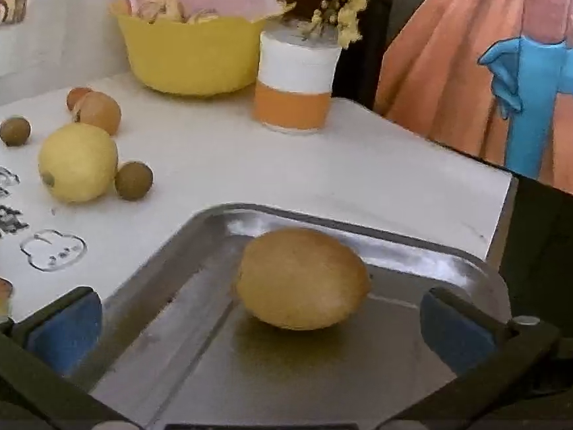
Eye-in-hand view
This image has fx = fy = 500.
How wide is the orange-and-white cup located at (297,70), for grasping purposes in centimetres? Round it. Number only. 7
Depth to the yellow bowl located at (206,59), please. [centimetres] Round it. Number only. 50
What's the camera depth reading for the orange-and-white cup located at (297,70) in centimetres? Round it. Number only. 47
